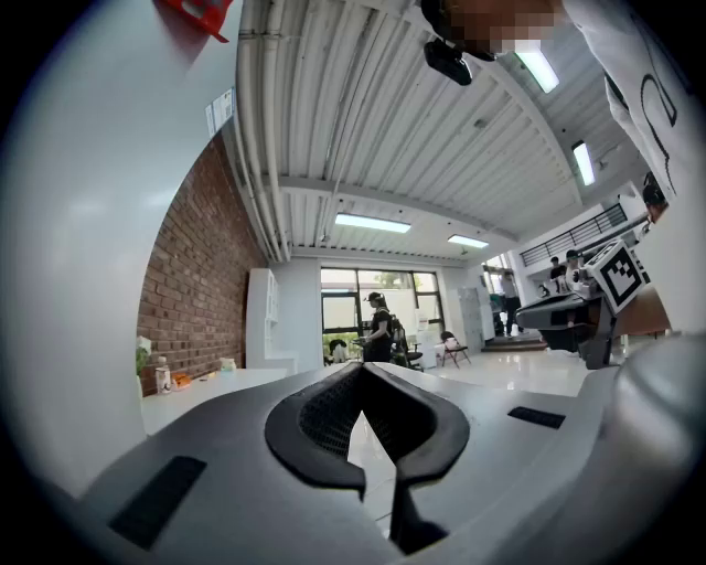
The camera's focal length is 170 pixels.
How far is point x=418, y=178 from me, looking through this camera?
Maybe 80.3 in.
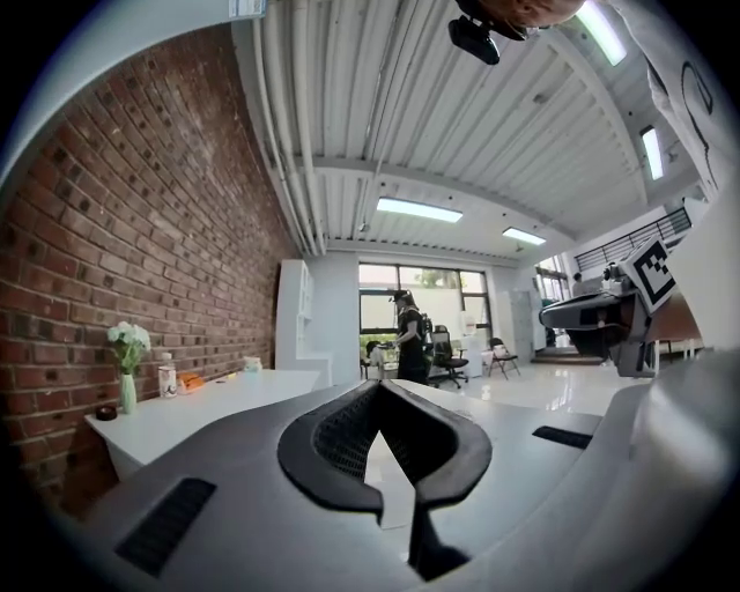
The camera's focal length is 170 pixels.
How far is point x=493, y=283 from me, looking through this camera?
Maybe 161.5 in.
